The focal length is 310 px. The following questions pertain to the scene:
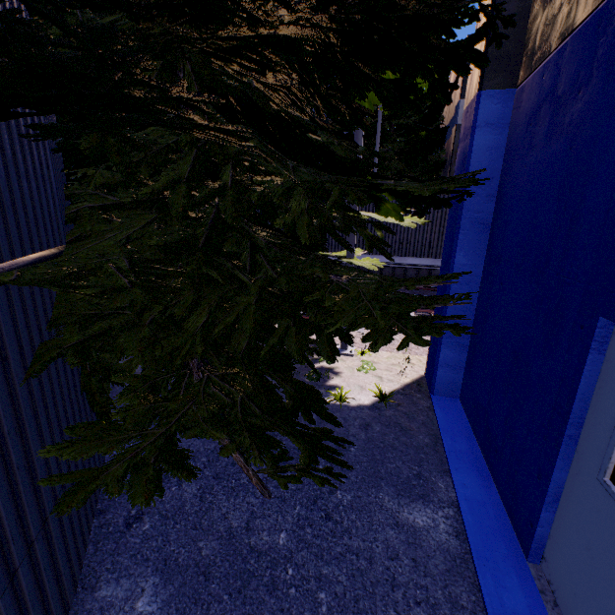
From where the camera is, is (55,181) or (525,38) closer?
(55,181)

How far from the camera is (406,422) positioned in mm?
5206

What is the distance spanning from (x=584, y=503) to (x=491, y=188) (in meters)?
4.22

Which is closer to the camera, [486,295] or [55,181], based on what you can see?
[55,181]

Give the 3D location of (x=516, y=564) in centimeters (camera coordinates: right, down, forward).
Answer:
(201, 248, 304)

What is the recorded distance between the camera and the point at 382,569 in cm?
300

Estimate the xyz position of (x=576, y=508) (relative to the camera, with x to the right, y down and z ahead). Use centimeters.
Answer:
(222, 166, 261)

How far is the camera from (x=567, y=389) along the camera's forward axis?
106 inches

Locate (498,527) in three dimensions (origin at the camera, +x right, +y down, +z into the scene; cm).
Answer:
(206, 238, 340)

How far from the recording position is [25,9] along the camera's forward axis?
8.88ft

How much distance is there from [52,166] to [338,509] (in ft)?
15.4

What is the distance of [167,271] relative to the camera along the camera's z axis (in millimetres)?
2517

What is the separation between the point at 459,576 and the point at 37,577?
3464 mm

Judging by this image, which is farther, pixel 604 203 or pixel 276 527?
pixel 276 527

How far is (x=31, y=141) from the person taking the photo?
2.60m

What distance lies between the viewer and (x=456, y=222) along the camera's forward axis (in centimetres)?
524

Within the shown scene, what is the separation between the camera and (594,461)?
96.3 inches

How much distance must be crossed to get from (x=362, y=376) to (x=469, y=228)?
11.5 feet

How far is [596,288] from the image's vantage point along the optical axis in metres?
2.45

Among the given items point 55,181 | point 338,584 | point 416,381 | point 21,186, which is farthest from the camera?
point 416,381

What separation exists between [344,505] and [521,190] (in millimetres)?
4444

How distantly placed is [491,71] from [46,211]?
584 centimetres

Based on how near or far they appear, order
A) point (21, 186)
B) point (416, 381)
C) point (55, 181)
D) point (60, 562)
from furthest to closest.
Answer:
point (416, 381), point (55, 181), point (60, 562), point (21, 186)
